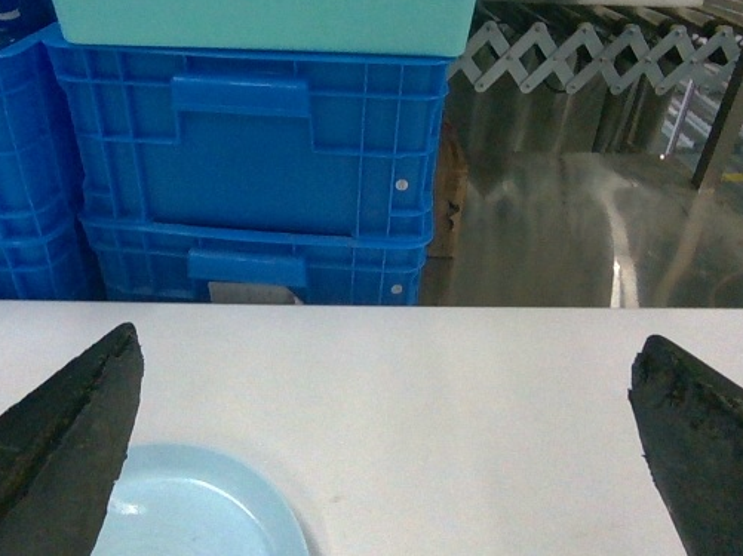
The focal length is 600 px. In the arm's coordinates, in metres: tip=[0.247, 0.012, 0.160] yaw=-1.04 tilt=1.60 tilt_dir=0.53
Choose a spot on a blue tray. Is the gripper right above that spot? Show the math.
Blue tray: at (196, 510)
Where the gripper would land: below the picture
Offset right in the picture ≈ -0.089 m
Offset up in the picture ≈ 0.140 m
Picture right, in the arm's axes = (cos(yaw), sin(yaw)) = (cos(-1.04), sin(-1.04)) = (0.506, -0.862)
Picture up, in the arm's axes = (-sin(yaw), cos(yaw)) = (0.862, 0.506)
Move = offset right × picture right + offset up × picture up = -0.089 × (0.506, -0.862) + 0.140 × (0.862, 0.506) = (0.076, 0.148) m
Target = tip + move = (0.247, 0.012) + (0.076, 0.148) = (0.323, 0.160) m
Distance to move = √(0.076² + 0.148²) = 0.166 m
Lined up (within 0.02 m)? 0.166 ≥ 0.02, so no
